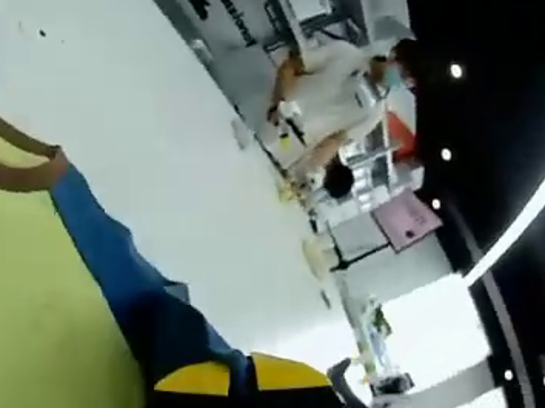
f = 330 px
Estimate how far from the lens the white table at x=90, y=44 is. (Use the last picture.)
It's 34.3 centimetres away.
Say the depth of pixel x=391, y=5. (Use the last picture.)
Its depth is about 270.4 centimetres.
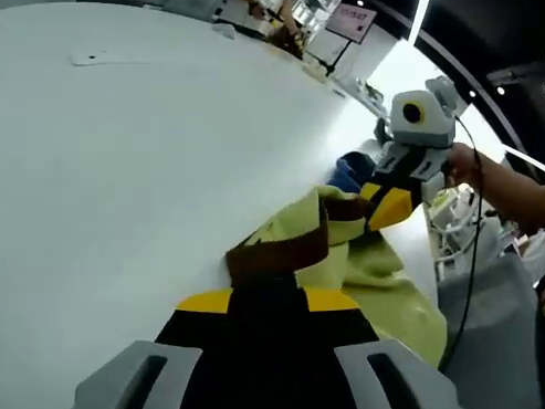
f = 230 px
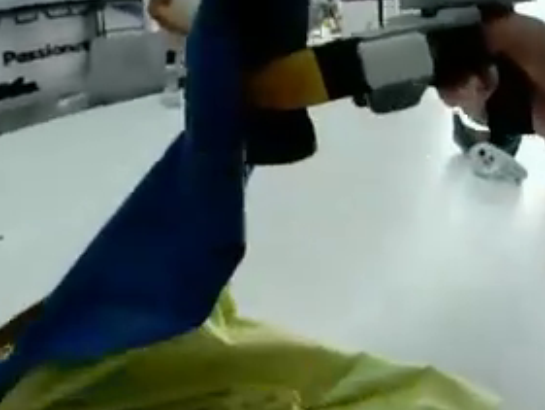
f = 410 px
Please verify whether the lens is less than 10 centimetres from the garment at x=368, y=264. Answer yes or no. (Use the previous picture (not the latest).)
no
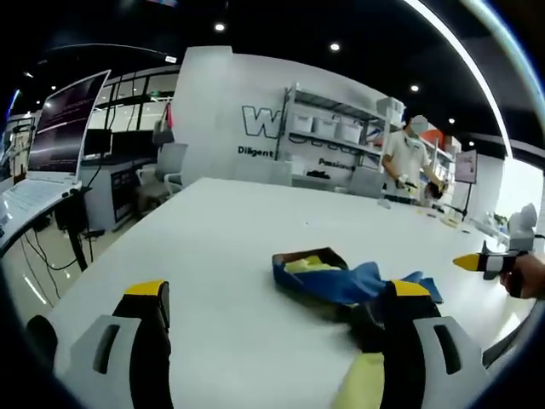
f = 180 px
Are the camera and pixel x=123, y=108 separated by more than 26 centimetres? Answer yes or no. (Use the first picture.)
yes
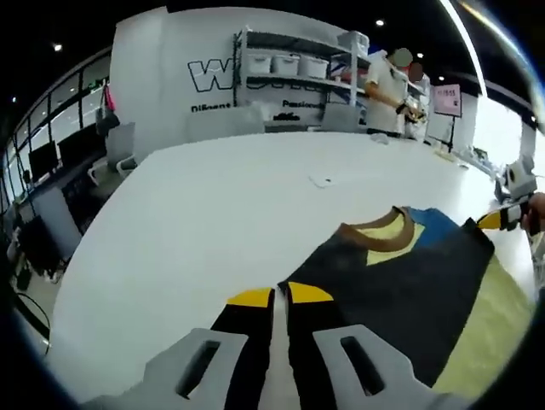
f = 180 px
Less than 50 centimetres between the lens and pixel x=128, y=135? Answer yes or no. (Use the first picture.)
yes
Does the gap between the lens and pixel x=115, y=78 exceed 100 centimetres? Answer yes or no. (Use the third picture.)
yes
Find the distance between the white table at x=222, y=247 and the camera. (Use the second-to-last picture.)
It's roughly 35.6 centimetres from the lens.
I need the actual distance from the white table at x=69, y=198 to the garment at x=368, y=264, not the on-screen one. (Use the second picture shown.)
Close to 23.2 centimetres.
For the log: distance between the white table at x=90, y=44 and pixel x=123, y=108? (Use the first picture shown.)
Close to 10.6 centimetres.
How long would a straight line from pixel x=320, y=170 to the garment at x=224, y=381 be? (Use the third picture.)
Looks like 47.4 centimetres.
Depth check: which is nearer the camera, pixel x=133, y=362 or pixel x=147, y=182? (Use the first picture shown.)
Should be pixel x=133, y=362.
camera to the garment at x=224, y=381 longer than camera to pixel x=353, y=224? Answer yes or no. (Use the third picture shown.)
no
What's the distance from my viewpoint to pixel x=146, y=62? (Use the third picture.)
Depth: 232.8 centimetres.
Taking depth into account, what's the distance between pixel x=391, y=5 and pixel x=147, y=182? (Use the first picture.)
I'd say 336.4 centimetres.
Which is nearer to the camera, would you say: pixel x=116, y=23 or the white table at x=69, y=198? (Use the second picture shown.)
The closer one is the white table at x=69, y=198.
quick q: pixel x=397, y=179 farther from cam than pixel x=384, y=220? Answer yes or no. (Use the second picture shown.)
yes
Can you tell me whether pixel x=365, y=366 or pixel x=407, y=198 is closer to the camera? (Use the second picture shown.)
Closer: pixel x=365, y=366
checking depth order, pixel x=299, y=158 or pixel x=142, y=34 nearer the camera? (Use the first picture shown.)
It's pixel x=142, y=34.
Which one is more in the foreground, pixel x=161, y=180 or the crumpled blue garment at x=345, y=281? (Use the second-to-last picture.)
Looks like the crumpled blue garment at x=345, y=281.
